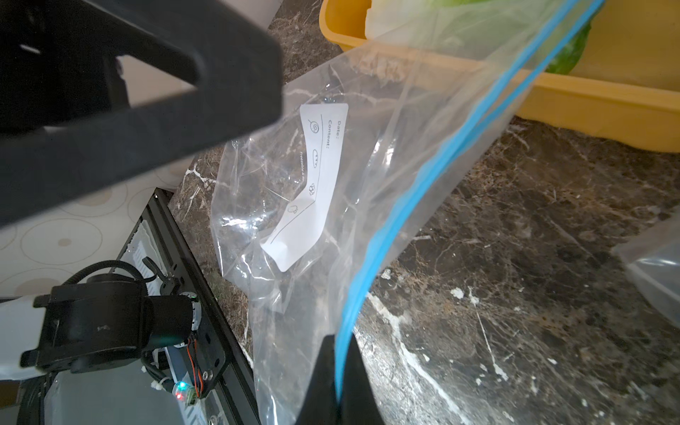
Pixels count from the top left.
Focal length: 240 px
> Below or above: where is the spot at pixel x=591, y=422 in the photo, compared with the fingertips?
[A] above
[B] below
B
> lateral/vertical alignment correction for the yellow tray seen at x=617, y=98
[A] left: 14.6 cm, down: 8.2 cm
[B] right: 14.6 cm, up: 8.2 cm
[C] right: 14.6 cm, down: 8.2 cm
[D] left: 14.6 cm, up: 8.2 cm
B
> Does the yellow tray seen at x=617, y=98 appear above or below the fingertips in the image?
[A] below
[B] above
B
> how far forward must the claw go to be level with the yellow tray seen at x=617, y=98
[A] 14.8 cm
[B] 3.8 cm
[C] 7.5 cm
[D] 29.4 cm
C
